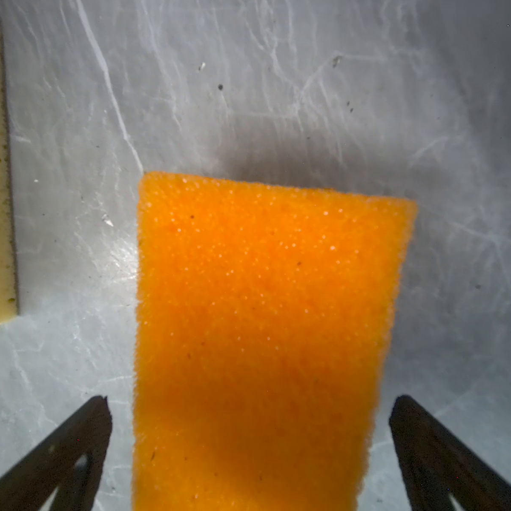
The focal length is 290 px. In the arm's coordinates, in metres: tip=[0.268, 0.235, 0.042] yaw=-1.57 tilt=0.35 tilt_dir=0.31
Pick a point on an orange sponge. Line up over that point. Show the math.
Orange sponge: at (271, 267)
Spot straight below the gripper: (257, 414)
Offset right in the picture ~ 0.004 m
Offset up in the picture ~ 0.049 m
Picture right, in the arm's axes = (cos(yaw), sin(yaw)) = (cos(-1.57), sin(-1.57)) = (0.001, -1.000)
Picture up, in the arm's axes = (-sin(yaw), cos(yaw)) = (1.000, 0.001)
Move = offset right * picture right + offset up * picture up = 0.004 * (0.001, -1.000) + 0.049 * (1.000, 0.001) = (0.049, -0.004) m
Goal = tip + move = (0.268, 0.235) + (0.049, -0.004) = (0.317, 0.231) m
Length of the move = sqrt(0.049**2 + (-0.004)**2) = 0.049 m
Lined up to begin with (within 0.02 m)? 0.049 >= 0.02, so no
